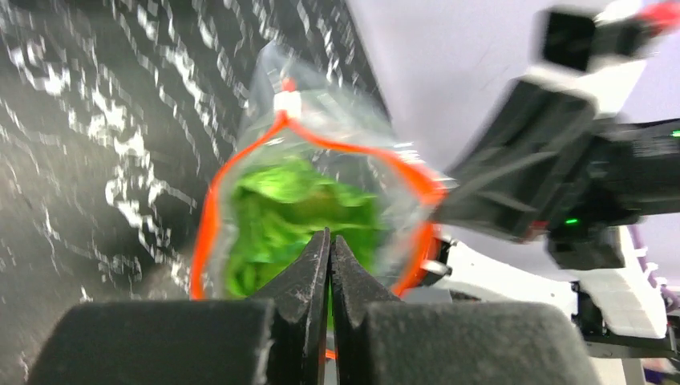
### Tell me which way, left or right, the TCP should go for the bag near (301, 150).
left

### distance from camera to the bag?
about 21.5 cm

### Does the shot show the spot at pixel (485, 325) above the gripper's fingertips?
no

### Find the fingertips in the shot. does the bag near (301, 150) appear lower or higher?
higher

